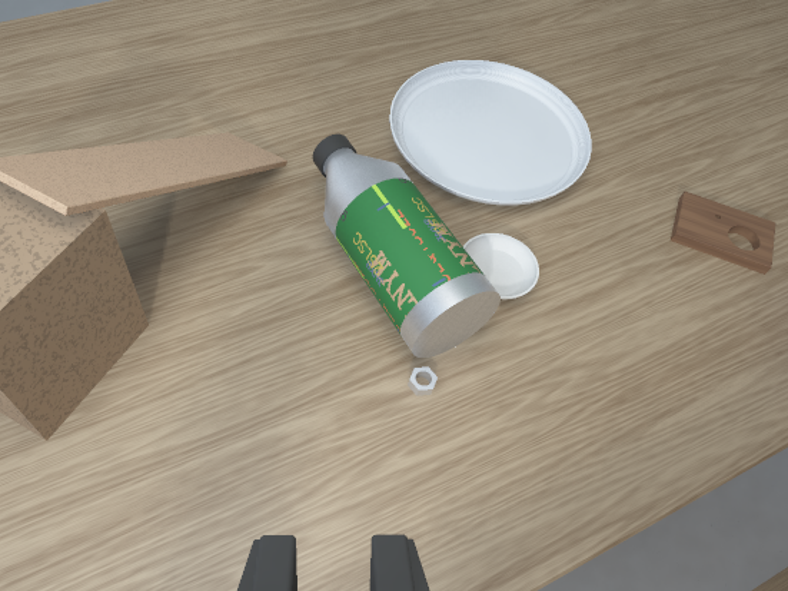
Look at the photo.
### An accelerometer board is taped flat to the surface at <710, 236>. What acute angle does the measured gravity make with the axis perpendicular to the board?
1 degree

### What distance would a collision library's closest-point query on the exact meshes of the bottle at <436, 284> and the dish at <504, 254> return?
1.2 centimetres

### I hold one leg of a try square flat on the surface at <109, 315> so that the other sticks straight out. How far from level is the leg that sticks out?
0 degrees

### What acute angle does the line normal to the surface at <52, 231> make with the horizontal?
90 degrees

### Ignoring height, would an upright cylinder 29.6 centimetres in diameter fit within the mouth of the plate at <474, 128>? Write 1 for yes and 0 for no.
0

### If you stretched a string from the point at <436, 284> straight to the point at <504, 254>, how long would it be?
11.6 centimetres

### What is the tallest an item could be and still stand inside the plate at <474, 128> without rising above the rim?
1.1 centimetres

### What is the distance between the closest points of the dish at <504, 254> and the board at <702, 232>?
12.0 centimetres

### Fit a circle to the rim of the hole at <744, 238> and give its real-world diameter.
2.5 centimetres

